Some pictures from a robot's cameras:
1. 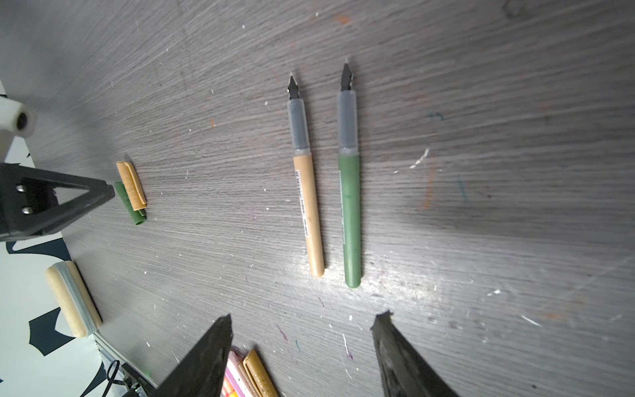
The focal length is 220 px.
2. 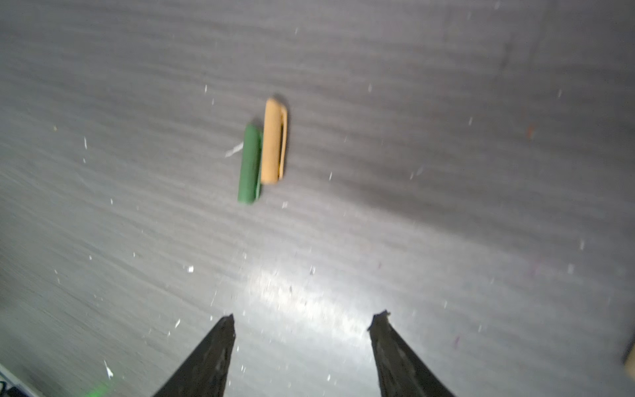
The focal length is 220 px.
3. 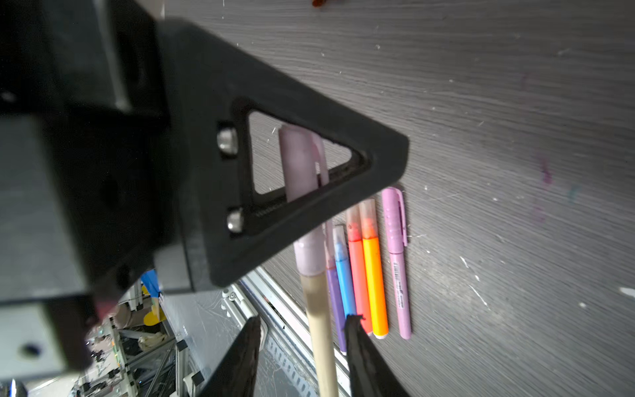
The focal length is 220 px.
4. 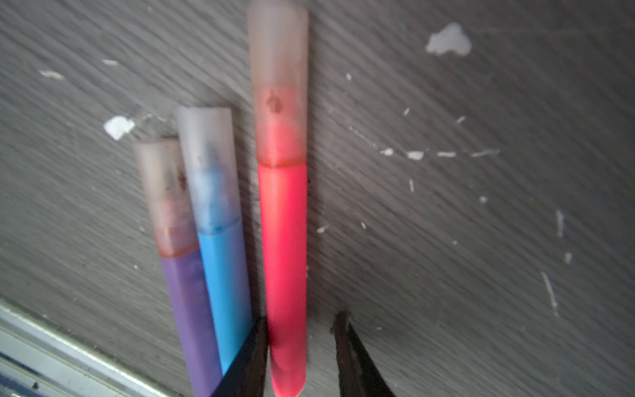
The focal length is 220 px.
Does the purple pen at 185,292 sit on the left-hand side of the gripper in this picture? yes
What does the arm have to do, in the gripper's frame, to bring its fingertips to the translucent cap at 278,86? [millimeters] left by 6 millimeters, then up by 86 millimeters, then forward by 1 millimeter
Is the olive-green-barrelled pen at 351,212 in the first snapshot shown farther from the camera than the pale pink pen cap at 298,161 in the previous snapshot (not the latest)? yes
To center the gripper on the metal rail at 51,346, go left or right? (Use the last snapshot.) left
